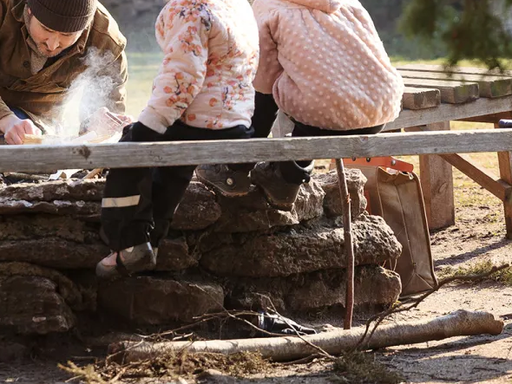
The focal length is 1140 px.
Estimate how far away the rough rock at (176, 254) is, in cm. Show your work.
Opposite edges: (156, 262), (197, 262)
Actual size ≈ 16.2 cm
Apparent size = 197 - 156 = 41 px
Depth = focal length * actual size / apparent size = 1140 * 16.2 / 41 = 450.4 cm
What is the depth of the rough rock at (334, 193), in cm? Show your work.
Opposite edges: (312, 179), (366, 179)
Actual size ≈ 23.9 cm
Apparent size = 366 - 312 = 54 px
Depth = focal length * actual size / apparent size = 1140 * 23.9 / 54 = 504.6 cm
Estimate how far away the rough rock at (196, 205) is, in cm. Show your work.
Opposite edges: (174, 212), (221, 212)
Actual size ≈ 18.7 cm
Apparent size = 221 - 174 = 47 px
Depth = focal length * actual size / apparent size = 1140 * 18.7 / 47 = 453.6 cm
